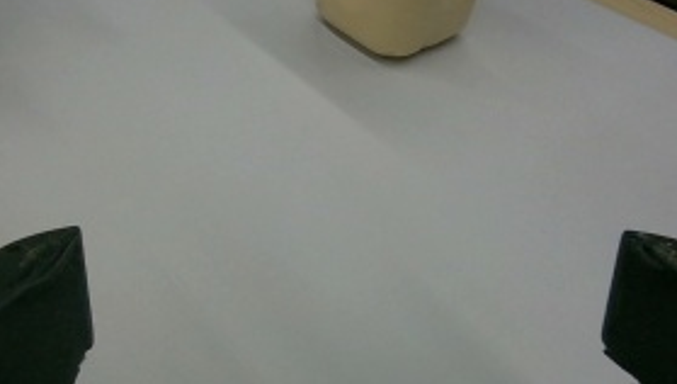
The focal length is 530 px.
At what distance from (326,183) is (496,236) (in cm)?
8.2

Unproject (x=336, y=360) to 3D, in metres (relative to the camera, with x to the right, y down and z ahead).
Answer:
(-0.001, 0.063, 0.193)

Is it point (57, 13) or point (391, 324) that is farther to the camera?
point (57, 13)

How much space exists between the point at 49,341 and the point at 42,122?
23.4 centimetres

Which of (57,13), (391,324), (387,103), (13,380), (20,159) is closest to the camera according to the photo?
(13,380)

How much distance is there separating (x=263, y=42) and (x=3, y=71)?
153 mm

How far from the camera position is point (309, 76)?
0.32 metres

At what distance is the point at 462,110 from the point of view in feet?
1.01

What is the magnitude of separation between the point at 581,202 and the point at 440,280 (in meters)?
0.09

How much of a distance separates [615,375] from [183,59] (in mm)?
272

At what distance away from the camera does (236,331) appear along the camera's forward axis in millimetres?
197

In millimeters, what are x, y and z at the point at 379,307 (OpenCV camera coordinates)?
(16, 46, 212)

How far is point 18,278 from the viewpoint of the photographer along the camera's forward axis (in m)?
0.07

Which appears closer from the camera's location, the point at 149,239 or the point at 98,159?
the point at 149,239

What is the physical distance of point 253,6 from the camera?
367mm

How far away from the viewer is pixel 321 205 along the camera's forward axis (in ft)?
0.81

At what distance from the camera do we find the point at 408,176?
0.27m

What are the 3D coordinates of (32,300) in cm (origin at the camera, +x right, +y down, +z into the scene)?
(-4.0, 1.4, 6.5)

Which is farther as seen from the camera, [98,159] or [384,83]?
[384,83]

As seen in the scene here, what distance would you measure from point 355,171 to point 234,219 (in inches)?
2.62

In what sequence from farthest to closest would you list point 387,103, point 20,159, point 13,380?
point 387,103 > point 20,159 > point 13,380

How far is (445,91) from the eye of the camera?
0.32m

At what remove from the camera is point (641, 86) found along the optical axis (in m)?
0.34
